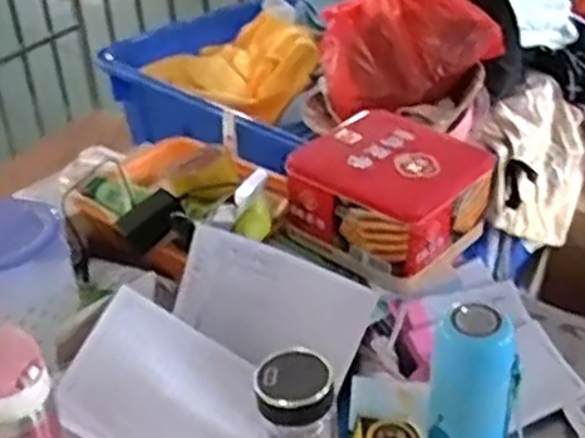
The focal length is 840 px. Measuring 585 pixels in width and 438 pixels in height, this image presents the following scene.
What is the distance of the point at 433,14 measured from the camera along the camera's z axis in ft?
4.07

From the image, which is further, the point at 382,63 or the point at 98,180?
the point at 382,63

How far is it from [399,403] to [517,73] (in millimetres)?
799

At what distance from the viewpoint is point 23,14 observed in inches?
106.44

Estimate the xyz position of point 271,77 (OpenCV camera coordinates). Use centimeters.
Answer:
(-3.7, -26.2, 156.7)

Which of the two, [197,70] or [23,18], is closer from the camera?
[197,70]

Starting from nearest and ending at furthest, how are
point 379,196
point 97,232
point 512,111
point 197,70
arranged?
point 379,196, point 97,232, point 512,111, point 197,70

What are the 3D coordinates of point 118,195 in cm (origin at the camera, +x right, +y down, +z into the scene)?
(-21.6, -2.9, 106.2)

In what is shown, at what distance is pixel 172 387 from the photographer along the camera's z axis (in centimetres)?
79.9

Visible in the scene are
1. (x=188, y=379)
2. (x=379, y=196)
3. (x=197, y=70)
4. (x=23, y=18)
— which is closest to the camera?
(x=188, y=379)

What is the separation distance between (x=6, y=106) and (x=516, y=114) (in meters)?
1.73

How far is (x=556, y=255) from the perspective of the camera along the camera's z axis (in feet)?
5.17

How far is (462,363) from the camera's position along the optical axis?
682 mm

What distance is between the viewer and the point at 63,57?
2.82 m

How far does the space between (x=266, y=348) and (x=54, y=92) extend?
2087 mm

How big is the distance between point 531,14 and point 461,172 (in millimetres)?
708

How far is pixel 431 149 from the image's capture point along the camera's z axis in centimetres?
97.8

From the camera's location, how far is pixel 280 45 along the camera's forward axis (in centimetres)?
166.0

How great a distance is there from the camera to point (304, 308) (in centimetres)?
88.5

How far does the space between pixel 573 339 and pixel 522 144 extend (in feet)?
1.82

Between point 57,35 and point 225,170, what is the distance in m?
1.96

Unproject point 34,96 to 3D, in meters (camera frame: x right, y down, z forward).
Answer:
(-0.808, -0.385, 2.704)

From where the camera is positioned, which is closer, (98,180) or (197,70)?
(98,180)
